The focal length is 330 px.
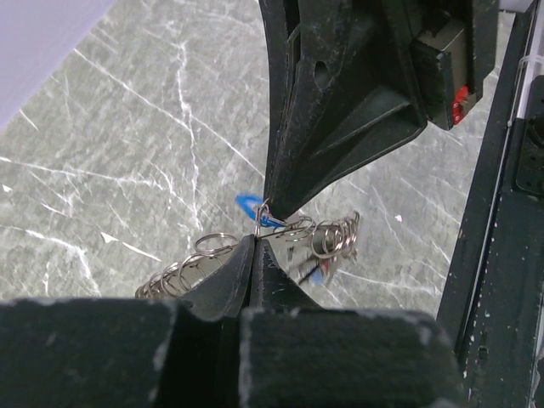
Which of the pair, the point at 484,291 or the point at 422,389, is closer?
the point at 422,389

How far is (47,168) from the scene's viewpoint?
505 mm

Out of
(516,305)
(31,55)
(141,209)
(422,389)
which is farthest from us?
(31,55)

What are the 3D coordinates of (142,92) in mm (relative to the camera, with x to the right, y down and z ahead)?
(-214, -190, 551)

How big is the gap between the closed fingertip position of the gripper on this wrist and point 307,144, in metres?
0.050

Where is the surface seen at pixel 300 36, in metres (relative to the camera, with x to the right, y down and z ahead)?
(0.010, -0.055, 0.107)

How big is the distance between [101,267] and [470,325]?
1.484 ft

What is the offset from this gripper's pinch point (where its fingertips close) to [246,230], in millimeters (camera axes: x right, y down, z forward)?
(-27, 14, 286)

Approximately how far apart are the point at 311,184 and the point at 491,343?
0.337m

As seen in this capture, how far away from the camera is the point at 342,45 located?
0.096m

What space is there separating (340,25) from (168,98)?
0.502 meters

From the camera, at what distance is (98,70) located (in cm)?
58.1

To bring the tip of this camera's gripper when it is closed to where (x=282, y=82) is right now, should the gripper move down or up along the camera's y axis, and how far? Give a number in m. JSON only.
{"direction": "up", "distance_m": 0.065}

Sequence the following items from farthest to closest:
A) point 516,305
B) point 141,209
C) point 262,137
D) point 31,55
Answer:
point 31,55, point 262,137, point 141,209, point 516,305

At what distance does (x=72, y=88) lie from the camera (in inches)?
22.40

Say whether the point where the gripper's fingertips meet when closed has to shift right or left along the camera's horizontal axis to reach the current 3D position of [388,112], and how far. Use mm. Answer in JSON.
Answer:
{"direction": "right", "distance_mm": 53}

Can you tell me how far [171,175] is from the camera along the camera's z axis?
1.576 ft

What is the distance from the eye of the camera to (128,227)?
453 mm

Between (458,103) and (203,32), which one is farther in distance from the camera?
(203,32)

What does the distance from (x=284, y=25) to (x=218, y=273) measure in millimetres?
85

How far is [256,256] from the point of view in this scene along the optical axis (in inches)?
4.68

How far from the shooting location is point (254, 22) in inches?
23.41

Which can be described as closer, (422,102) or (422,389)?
(422,389)

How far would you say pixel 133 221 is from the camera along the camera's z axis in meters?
0.456

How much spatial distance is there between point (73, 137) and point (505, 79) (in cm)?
67.5

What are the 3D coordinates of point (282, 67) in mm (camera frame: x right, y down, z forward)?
(4, -52, 125)

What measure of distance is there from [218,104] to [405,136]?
42.5 cm
